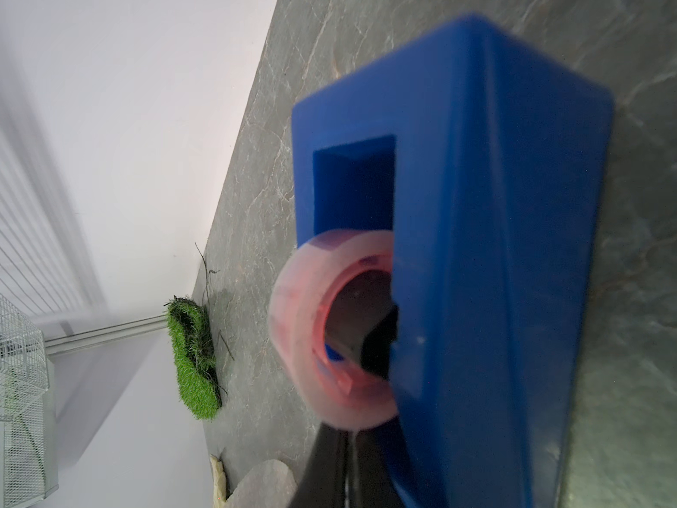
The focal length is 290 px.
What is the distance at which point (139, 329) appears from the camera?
2.725ft

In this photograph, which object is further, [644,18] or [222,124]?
[222,124]

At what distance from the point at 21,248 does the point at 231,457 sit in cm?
44.6

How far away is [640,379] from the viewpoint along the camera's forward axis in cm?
7.8

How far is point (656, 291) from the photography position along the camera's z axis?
0.073m

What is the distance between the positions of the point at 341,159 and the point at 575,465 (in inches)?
4.53

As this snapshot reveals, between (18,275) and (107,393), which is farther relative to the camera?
(107,393)

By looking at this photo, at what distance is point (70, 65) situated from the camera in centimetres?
23.4

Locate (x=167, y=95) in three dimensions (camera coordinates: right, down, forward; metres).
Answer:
(-0.163, -0.142, 0.277)

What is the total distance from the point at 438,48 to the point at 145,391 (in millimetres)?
992

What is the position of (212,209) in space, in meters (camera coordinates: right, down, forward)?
(-0.199, -0.067, 0.461)

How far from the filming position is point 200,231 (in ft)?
1.680

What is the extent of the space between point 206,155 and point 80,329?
0.688 meters

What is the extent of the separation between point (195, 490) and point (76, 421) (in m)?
0.332

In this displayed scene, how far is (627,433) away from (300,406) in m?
0.228

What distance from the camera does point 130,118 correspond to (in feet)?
0.947

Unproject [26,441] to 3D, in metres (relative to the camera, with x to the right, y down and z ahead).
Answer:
(-0.606, 0.340, 0.581)

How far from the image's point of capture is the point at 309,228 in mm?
78

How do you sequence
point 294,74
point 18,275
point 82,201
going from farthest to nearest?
1. point 18,275
2. point 82,201
3. point 294,74

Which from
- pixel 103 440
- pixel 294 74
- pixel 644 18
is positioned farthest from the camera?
pixel 103 440

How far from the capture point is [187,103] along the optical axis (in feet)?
0.953

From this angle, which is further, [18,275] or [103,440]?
[103,440]

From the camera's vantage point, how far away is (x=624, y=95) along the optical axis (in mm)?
73
